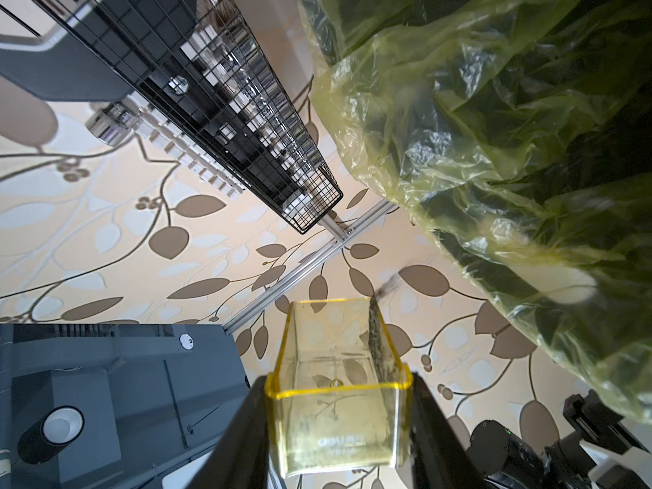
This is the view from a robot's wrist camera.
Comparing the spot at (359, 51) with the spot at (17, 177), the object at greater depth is the spot at (17, 177).
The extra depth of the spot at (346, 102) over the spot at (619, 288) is 4.7 cm.
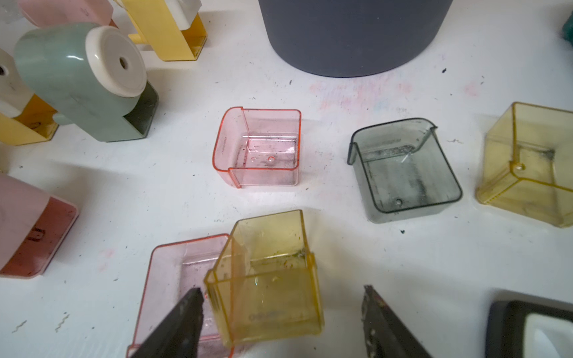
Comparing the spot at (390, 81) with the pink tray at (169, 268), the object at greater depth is the spot at (390, 81).
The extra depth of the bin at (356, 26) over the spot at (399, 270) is 3.6 cm.
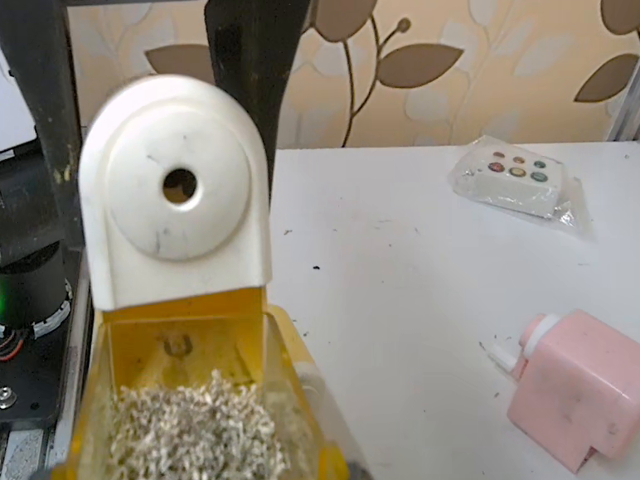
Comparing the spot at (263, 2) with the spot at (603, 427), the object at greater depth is the spot at (603, 427).
